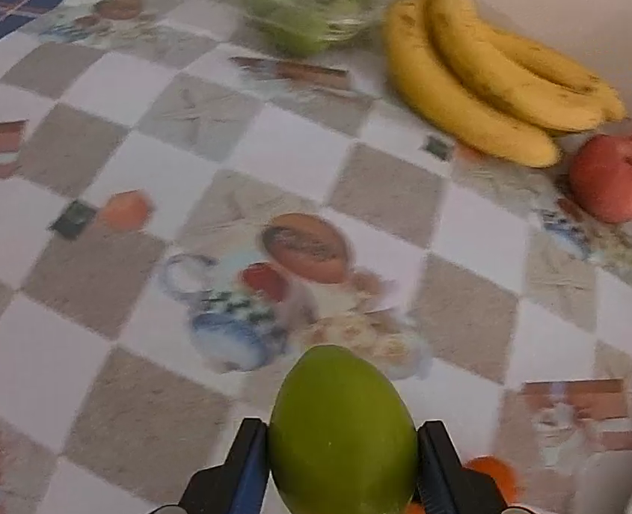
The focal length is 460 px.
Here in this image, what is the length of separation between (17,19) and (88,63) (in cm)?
14.2

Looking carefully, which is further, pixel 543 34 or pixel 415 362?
pixel 543 34

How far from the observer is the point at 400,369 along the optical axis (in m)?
0.23

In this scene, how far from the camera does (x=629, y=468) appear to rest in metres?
0.22

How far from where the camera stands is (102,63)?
0.29 m

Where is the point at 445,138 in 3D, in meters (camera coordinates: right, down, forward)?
(0.095, -0.091, 0.327)

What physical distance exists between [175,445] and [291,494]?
0.11 m

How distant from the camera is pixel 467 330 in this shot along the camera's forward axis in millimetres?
247

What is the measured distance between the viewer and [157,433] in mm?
188

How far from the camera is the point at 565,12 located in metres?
0.33

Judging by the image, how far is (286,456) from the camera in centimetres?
10.2

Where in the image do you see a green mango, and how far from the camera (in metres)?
(342, 442), 0.097 metres

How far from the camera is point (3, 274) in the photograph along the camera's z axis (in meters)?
0.21

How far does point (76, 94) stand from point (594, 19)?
428mm

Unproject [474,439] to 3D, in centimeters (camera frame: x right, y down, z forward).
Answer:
(8.3, 9.4, 21.5)

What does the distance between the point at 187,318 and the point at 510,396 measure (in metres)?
0.18

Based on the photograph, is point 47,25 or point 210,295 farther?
point 47,25

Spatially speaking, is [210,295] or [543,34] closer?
[210,295]
